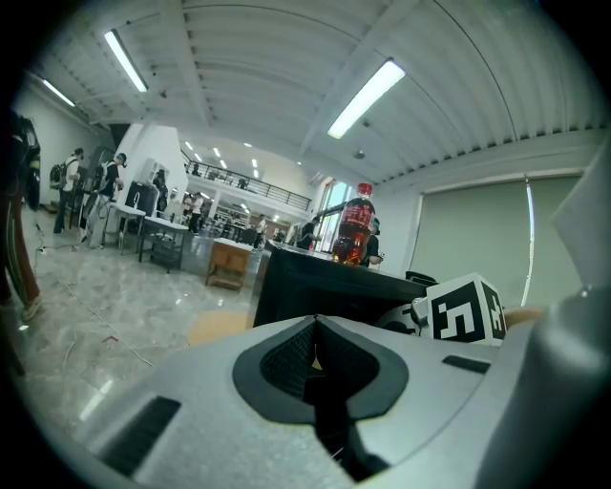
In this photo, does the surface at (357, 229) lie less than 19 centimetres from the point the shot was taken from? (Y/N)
N
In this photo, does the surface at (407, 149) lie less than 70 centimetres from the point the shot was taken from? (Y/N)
N
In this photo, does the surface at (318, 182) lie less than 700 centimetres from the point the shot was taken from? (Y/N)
Y
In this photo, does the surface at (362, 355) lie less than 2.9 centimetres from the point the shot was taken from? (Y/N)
N
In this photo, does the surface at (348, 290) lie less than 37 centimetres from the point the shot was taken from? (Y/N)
Y
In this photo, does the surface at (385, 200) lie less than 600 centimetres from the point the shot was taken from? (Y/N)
Y
